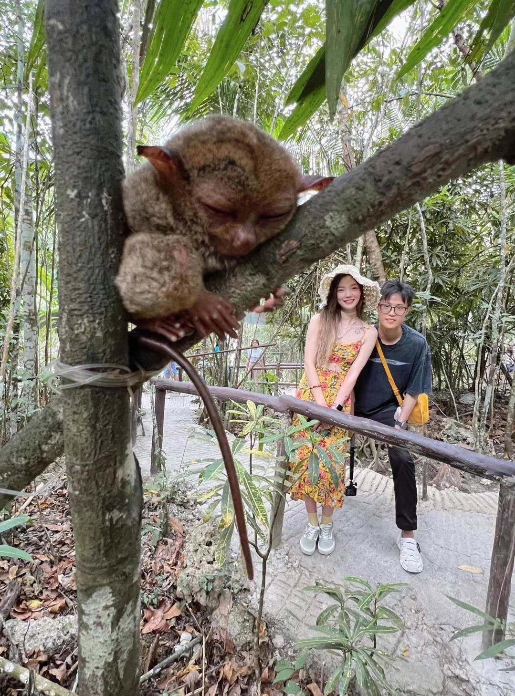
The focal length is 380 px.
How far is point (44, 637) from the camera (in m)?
2.04
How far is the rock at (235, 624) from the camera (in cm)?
221.5
